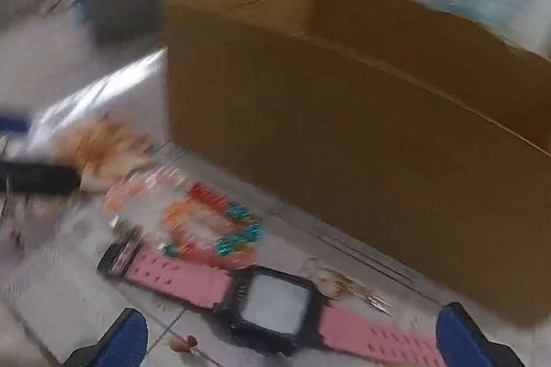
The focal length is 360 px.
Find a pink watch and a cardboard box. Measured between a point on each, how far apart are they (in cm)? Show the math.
Pink watch: at (275, 311), depth ≈ 16.0 cm
Cardboard box: at (445, 146), depth ≈ 15.0 cm
Offset across the image ≈ 10.9 cm
Depth offset = 16.0 - 15.0 = 1.0 cm
Total distance = sqrt(offset across the image^2 + depth offset^2) = sqrt(10.9^2 + 1.0^2) = 10.9 cm
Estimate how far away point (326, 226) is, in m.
0.236
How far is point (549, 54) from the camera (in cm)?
100.3
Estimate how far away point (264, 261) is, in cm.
21.4
